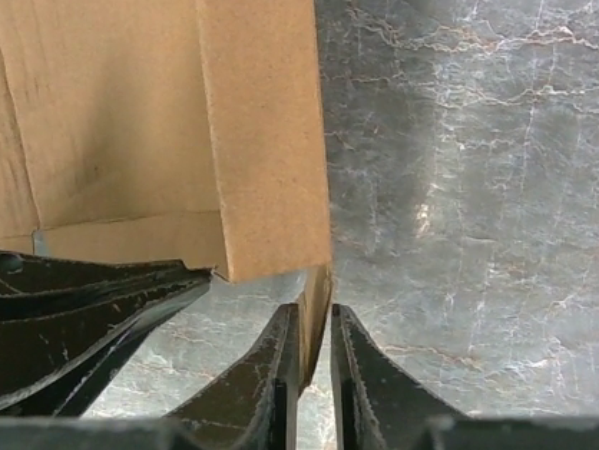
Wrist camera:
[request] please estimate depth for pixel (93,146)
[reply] 212 millimetres
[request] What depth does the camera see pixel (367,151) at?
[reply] 204 millimetres
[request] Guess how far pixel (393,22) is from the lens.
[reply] 193 millimetres
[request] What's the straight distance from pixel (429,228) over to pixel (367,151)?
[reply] 37 millimetres
